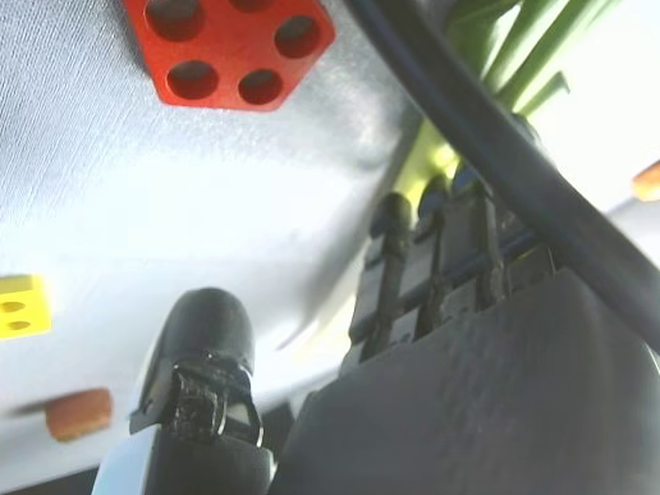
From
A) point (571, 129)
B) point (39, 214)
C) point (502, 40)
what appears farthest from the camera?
point (571, 129)

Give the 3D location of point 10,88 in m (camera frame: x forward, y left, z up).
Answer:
(0.111, 0.079, 0.039)

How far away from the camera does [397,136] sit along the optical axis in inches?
7.04

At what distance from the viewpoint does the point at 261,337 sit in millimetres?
376

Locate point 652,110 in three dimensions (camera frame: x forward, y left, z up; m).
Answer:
(0.241, -0.203, 0.087)

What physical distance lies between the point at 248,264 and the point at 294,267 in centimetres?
3.5

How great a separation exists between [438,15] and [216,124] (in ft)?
0.256

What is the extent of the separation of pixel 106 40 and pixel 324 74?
61mm

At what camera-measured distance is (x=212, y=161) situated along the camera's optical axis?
0.158 meters

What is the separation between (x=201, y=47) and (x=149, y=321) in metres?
0.195

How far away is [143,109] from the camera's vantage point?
0.129 metres

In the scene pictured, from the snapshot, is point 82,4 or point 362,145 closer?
point 82,4

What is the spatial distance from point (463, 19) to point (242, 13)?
6.6 centimetres

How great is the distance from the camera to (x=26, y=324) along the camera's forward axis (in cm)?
20.3

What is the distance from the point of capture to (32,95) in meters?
0.115

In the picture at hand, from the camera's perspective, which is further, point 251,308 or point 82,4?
point 251,308

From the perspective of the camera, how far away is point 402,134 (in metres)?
0.180

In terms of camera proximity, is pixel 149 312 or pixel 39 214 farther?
pixel 149 312

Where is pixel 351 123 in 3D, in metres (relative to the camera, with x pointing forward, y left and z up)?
(0.163, -0.008, 0.048)

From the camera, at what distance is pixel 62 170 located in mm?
140

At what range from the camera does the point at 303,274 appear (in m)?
0.282

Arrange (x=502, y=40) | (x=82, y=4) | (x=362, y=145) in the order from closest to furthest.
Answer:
(x=82, y=4), (x=502, y=40), (x=362, y=145)
